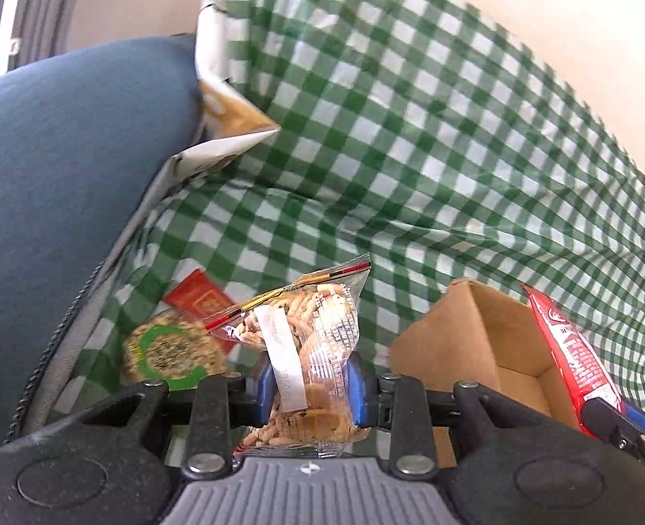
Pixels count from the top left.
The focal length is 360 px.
Under 20 cm from the camera, the green checked cloth @ (417, 156)? Write 1 for yes and 0 for no.
0
What's the distance between the round green-labelled snack @ (169, 351) and the folded paper bag @ (222, 145), in cm? No need to be exact. Reply in plain English.
22 cm or so.
How far back from the lens is the red flat packet @ (198, 297), in cm? No need to be exact. Reply in plain English.
Close to 32 cm.
From the camera's point of view, is the dark blue cushion @ (45, 184) or the folded paper bag @ (222, 145) farther away? Reply in plain English.
the folded paper bag
The box @ (465, 332): how much farther than the round green-labelled snack @ (169, 351), in cm? No need to be exact. Reply in plain English.
The box @ (465, 332) is farther by 5 cm.
